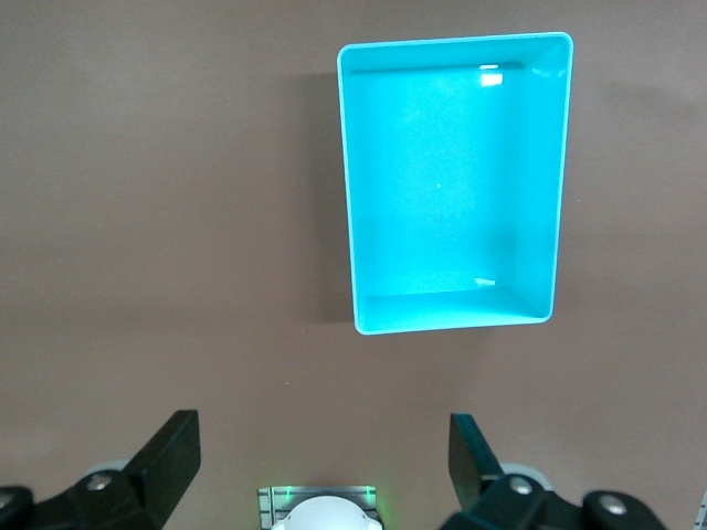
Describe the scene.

An empty, bright blue rectangular bin sits on a plain brownish-grey surface. Black gripper fingers reach in from the lower left and lower right, with a rounded white part between them at the bottom edge.

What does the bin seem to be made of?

Plastic

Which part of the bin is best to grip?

Rim

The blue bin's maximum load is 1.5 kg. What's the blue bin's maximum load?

1.5 kg

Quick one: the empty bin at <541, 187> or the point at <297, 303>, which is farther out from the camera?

point at <297, 303>

